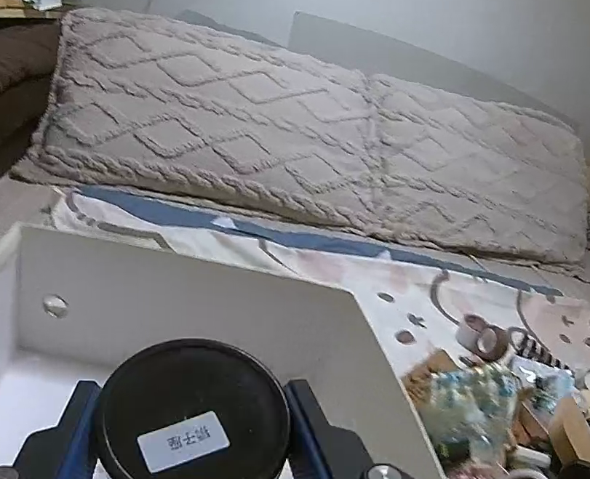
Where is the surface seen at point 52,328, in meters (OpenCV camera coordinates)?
(-0.188, 0.069, 0.308)

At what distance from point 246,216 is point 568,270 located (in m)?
0.84

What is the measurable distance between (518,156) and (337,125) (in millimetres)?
480

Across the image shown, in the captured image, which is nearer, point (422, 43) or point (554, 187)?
point (554, 187)

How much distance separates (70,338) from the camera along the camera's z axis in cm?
31.5

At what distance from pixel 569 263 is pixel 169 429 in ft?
3.86

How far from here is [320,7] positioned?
3.927 feet

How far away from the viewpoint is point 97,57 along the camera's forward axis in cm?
70.3

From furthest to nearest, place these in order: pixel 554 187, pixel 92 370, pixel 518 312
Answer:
pixel 554 187 → pixel 518 312 → pixel 92 370

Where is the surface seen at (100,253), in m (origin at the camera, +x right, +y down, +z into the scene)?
(-0.137, 0.009, 0.296)

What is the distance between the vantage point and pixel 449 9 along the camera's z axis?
1.24 metres

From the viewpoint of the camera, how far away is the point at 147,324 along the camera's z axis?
324 mm

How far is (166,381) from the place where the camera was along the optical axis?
101mm

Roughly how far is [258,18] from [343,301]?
1097 millimetres

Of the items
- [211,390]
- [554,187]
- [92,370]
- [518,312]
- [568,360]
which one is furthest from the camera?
[554,187]

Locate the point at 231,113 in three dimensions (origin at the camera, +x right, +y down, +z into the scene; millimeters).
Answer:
(-106, -228, 779)

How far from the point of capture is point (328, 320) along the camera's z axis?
35.2cm

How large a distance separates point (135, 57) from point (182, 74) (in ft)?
0.30

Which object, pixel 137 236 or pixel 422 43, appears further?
pixel 422 43

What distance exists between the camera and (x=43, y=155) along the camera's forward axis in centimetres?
66.4

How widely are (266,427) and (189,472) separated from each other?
0.02 m

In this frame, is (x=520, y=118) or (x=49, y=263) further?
(x=520, y=118)

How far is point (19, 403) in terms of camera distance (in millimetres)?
261
